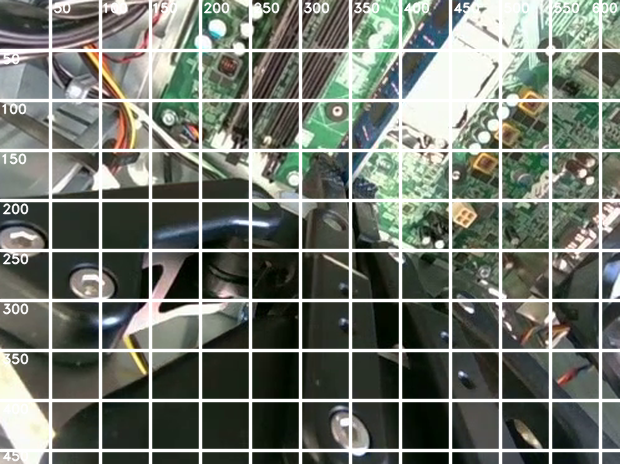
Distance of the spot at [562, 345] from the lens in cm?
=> about 26.8cm
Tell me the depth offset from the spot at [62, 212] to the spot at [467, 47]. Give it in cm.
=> about 15.0cm
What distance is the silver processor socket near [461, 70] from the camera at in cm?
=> about 23.5cm
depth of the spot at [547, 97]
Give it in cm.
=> about 24.9cm
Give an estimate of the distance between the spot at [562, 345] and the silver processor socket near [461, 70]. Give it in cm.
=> about 15.6cm
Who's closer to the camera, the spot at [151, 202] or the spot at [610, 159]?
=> the spot at [151, 202]
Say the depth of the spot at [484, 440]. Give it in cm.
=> about 7.2cm
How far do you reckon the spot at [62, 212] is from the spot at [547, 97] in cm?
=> about 24.1cm
